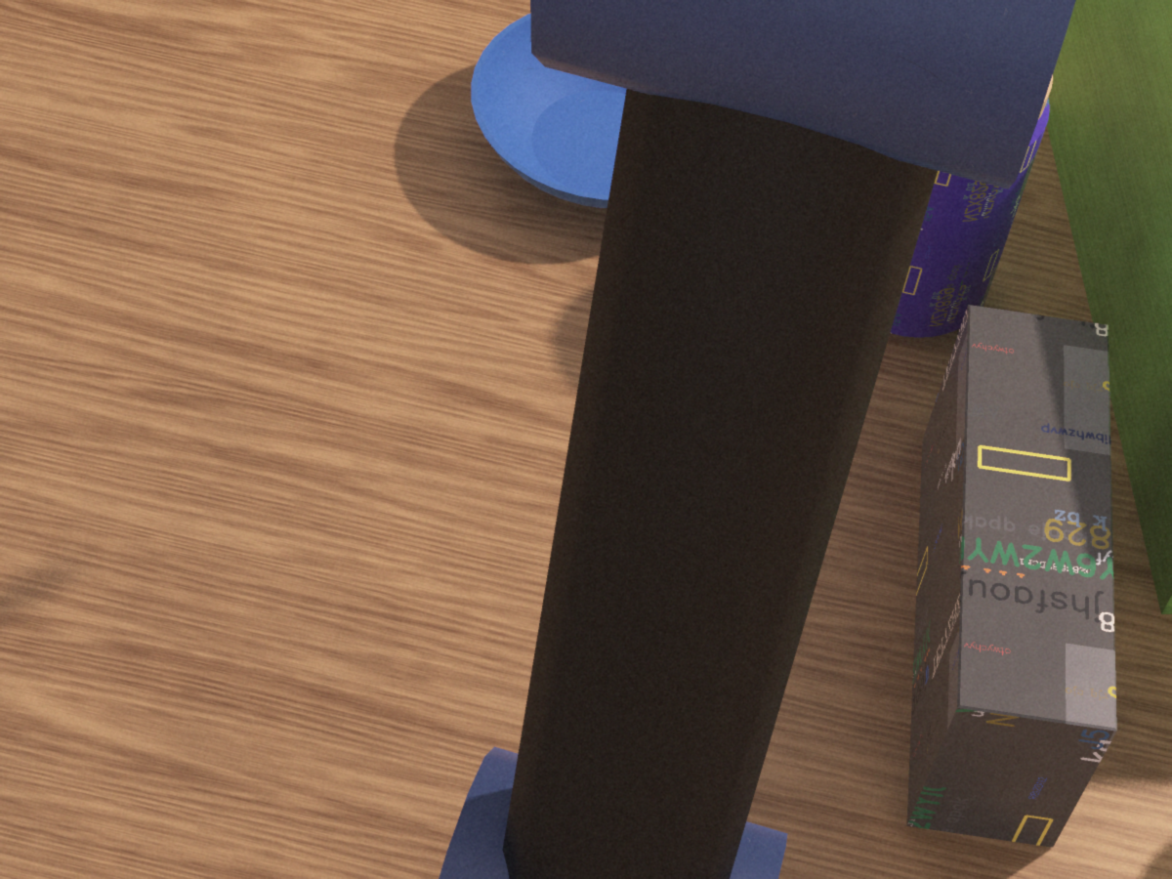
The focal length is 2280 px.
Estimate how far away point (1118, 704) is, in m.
0.934
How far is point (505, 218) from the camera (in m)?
1.064
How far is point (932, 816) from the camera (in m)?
0.884
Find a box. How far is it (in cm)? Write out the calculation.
Pixel: (1014, 581)
Edge pixels: (1009, 840), (1030, 313)
Size in the image = √((1030 - 1009)² + (840 - 313)²) = 527 px
Actual size ≈ 21.2 cm
Distance = focal length · actual size / size in the image = 2280 · 21.2 / 527 = 91.7 cm
